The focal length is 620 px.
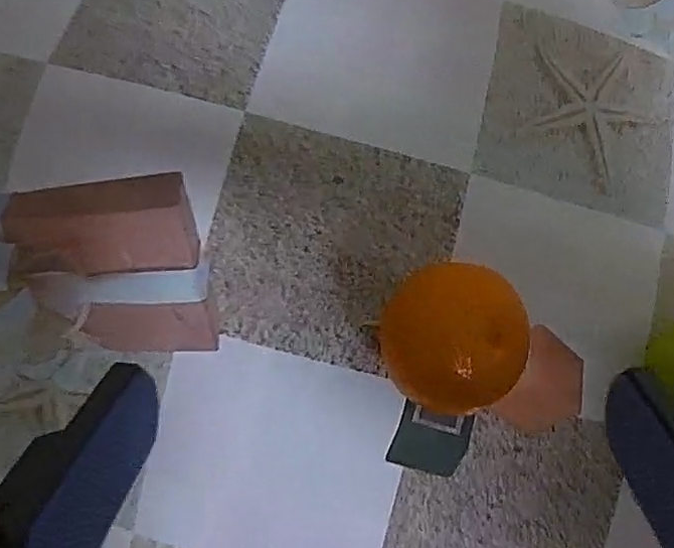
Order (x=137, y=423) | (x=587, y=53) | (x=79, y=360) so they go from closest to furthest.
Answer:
(x=137, y=423)
(x=79, y=360)
(x=587, y=53)

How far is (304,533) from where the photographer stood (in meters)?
0.160

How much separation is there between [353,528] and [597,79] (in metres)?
0.158

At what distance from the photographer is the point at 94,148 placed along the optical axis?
171 mm

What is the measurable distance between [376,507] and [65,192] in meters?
0.125

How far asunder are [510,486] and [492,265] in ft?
0.210

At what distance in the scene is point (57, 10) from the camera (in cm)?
17.7

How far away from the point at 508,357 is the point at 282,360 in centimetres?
6.0

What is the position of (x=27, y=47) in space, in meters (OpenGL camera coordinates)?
(-0.103, 0.070, -0.174)

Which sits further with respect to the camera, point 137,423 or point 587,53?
point 587,53

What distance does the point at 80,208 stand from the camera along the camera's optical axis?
16.9 cm

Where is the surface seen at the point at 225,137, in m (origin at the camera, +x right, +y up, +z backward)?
(-0.032, 0.039, -0.173)

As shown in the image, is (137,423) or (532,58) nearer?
(137,423)

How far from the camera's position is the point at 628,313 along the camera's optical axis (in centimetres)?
17.3

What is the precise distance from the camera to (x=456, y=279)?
0.144m

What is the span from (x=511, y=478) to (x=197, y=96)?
0.143 metres

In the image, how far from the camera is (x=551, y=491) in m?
0.165

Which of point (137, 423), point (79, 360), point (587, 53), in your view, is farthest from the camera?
point (587, 53)

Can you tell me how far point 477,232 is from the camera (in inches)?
6.84

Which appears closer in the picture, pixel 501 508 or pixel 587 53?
pixel 501 508

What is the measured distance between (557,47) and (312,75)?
8.2cm

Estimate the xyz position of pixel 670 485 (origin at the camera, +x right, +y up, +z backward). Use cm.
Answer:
(5.5, -3.7, -8.9)

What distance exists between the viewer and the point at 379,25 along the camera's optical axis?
181mm
